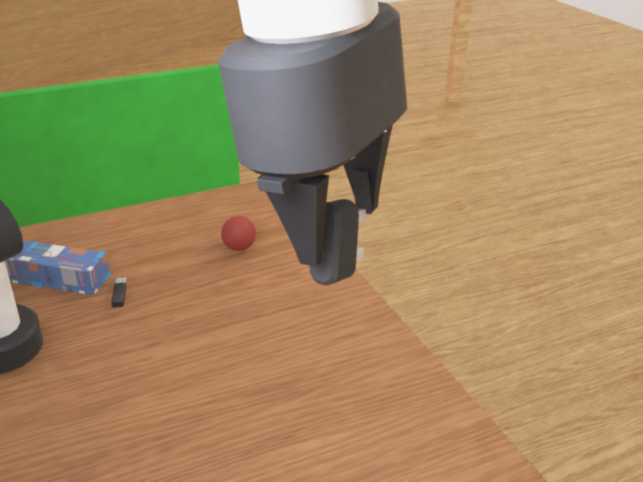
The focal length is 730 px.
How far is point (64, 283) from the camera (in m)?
0.876
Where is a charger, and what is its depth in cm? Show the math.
Pixel: (339, 243)
Opposite edges: (330, 284), (351, 202)
Apparent span = √((351 − 330)² + (284 − 202)²) = 85 px
Physical span ≈ 4.5 cm
Distance = focal length × physical span / apparent span = 730 × 4.5 / 85 = 38.6 cm
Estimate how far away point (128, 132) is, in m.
1.220
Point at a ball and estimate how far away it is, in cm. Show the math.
Pixel: (238, 233)
Opposite edges: (238, 215), (238, 250)
Apparent span = 250 − 215 = 35 px
Physical span ≈ 4.5 cm
Distance = focal length × physical span / apparent span = 730 × 4.5 / 35 = 93.9 cm
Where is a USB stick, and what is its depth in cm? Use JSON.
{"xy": [119, 292], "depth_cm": 86.8}
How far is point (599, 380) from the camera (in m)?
2.141
